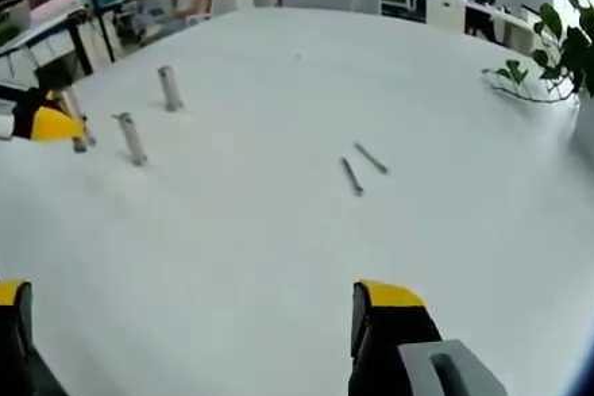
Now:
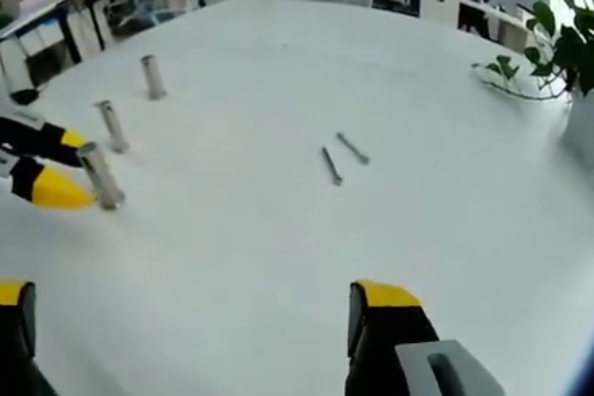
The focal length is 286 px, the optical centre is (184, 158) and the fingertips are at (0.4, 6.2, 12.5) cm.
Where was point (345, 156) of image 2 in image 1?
[365, 167]
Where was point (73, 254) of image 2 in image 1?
[89, 263]
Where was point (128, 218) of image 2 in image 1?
[144, 227]
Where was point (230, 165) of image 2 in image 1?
[249, 177]
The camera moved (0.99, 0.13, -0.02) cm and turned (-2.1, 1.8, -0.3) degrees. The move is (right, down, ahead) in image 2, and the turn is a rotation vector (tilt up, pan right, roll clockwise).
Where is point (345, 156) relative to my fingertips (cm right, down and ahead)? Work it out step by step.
In image 1: (365, 167)
Lens distortion: too large to triangulate
Estimated depth ≈ 24.4 cm
Right of the camera ≈ 15.6 cm
Down from the camera ≈ -0.2 cm
Offset = (right, down, depth) - fingertips = (15.6, -0.2, 24.4) - (0.4, 6.2, 12.5) = (15.2, -6.4, 11.9) cm
Would the fingertips close on that exact spot? no
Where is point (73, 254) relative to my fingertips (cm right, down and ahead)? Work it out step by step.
In image 1: (89, 263)
Lens distortion: too large to triangulate
Estimated depth ≈ 22.0 cm
Right of the camera ≈ -9.4 cm
Down from the camera ≈ 8.2 cm
Offset = (right, down, depth) - fingertips = (-9.4, 8.2, 22.0) - (0.4, 6.2, 12.5) = (-9.8, 2.0, 9.5) cm
Would the fingertips close on that exact spot? no
